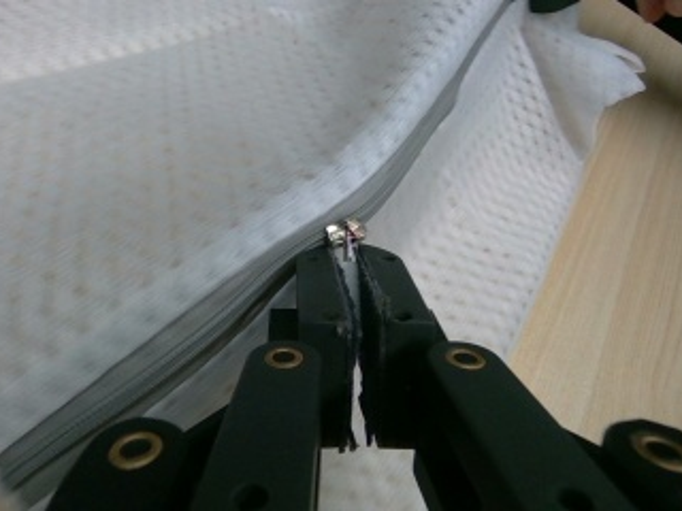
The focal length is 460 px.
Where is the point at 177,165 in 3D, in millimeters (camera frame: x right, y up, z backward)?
(-45, 25, -123)

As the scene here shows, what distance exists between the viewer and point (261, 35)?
7.18 inches

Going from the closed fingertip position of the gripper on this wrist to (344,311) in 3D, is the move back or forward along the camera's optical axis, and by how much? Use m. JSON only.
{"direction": "back", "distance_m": 0.033}

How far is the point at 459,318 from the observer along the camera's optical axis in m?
0.148

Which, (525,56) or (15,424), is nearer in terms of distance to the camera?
(15,424)

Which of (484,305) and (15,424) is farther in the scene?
(484,305)

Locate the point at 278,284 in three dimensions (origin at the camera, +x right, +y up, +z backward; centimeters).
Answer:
(-1.4, -0.7, -10.5)

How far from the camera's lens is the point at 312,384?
65 mm

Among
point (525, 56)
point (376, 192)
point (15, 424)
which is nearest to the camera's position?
point (15, 424)

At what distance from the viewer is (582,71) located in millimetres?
224

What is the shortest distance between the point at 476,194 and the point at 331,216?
0.282 ft

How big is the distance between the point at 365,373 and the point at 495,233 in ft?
0.351

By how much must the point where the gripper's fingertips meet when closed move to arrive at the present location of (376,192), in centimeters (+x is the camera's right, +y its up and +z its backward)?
(0.9, 2.5, -1.8)

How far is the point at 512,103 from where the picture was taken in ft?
0.692

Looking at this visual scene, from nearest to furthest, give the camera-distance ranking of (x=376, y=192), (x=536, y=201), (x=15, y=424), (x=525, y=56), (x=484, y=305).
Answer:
(x=15, y=424), (x=376, y=192), (x=484, y=305), (x=536, y=201), (x=525, y=56)

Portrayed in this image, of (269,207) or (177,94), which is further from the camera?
(177,94)

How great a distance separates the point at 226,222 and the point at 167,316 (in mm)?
25

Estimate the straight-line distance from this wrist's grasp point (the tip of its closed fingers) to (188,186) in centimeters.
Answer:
4.8

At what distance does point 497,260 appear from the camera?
16.8 cm

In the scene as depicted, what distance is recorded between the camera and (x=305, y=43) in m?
0.186

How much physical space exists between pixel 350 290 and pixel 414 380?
0.025 metres

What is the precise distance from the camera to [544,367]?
0.499 feet

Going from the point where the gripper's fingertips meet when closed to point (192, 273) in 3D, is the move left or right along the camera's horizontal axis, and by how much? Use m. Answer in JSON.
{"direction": "left", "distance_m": 0.031}

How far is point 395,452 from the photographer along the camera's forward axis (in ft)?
0.344

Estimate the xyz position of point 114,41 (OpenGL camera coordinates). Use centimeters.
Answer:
(-7.9, 7.5, -15.4)

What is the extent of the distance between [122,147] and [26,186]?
0.029 m

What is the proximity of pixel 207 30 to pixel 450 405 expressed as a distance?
16.7 cm
